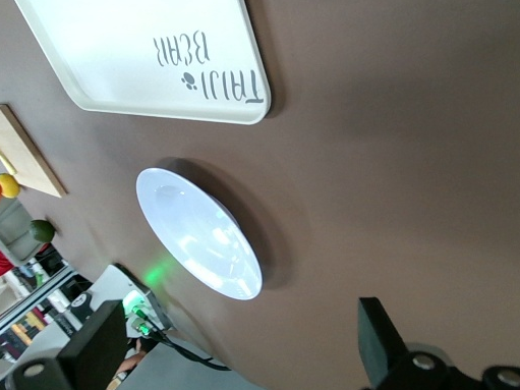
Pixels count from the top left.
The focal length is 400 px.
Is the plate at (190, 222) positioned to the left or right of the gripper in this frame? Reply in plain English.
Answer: To reach the plate at (190, 222), the hand has to go left.
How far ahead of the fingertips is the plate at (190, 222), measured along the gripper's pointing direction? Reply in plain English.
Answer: Projected onto the approach axis, the distance from the fingertips to the plate at (190, 222) comes to 0.39 m.
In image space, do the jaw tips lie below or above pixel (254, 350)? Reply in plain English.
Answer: In the shot, the jaw tips are above pixel (254, 350).
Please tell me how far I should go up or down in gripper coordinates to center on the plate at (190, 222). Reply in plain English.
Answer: The up/down move of the end effector in its own frame that lines it up with the plate at (190, 222) is 0.07 m down.
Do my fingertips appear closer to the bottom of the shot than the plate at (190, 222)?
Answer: Yes.
